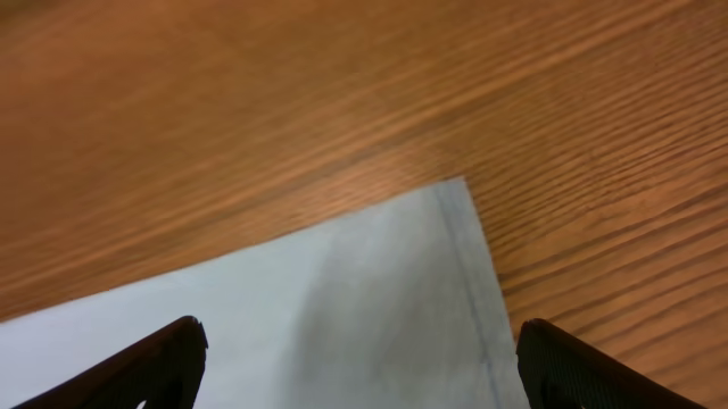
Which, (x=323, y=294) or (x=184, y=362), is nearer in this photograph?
(x=184, y=362)

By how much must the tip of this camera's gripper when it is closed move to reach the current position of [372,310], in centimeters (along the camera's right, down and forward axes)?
(0.6, 1.9, 8.9)

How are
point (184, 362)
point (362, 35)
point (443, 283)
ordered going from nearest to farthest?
point (184, 362) < point (443, 283) < point (362, 35)

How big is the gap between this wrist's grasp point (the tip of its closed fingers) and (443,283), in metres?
0.096

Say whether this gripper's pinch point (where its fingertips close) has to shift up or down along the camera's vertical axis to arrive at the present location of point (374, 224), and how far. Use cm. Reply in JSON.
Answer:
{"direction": "up", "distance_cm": 2.4}

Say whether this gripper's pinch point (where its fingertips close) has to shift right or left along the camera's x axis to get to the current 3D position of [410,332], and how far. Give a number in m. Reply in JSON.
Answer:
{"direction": "right", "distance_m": 0.024}

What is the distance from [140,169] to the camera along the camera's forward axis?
20.5cm

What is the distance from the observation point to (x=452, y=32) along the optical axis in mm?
197

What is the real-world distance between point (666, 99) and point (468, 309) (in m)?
0.143

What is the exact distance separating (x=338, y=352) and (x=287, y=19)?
0.182 m

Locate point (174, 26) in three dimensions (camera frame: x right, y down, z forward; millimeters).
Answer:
(-109, -103, 214)

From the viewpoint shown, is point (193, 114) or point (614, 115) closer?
point (614, 115)

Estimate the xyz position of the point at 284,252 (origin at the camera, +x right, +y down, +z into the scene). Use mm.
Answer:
(-39, 26, 191)

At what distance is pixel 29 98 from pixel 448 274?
26.2 cm

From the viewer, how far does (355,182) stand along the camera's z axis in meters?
0.192

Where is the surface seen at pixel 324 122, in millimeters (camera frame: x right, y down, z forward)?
(-19, -43, 198)

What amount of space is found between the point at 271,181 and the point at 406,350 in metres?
0.110

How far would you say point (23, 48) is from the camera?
222mm

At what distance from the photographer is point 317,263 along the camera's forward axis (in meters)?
0.189

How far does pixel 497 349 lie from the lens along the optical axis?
0.175m

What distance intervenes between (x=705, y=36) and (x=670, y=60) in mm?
20

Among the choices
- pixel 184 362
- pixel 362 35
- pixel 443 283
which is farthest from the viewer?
pixel 362 35

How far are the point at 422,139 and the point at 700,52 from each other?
14.4 centimetres

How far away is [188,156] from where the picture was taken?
20.3 cm

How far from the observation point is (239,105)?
0.669 feet

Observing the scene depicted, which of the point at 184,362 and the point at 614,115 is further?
the point at 614,115

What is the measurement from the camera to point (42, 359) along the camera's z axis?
197mm
